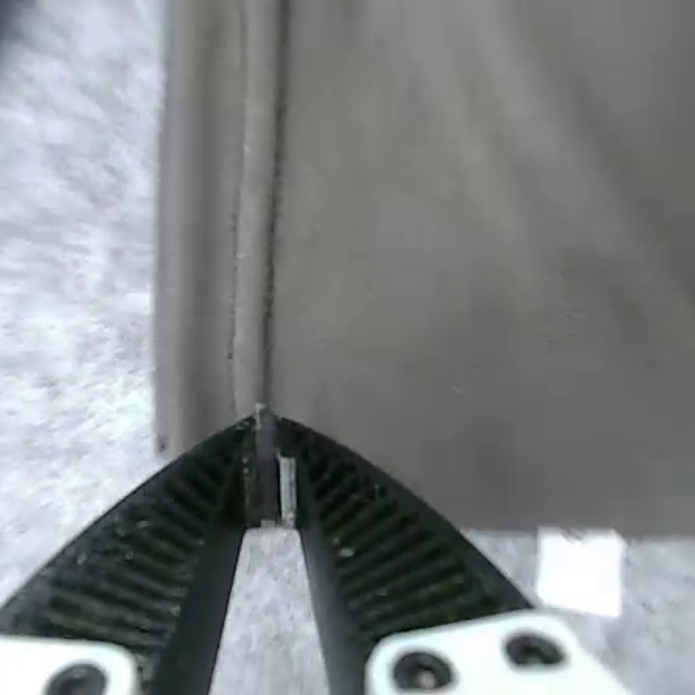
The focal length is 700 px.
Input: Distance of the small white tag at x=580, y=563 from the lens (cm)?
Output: 15.0 cm
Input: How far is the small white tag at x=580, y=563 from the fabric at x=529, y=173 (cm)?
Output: 8.3 cm
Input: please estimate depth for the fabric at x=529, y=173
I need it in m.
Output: 0.129 m
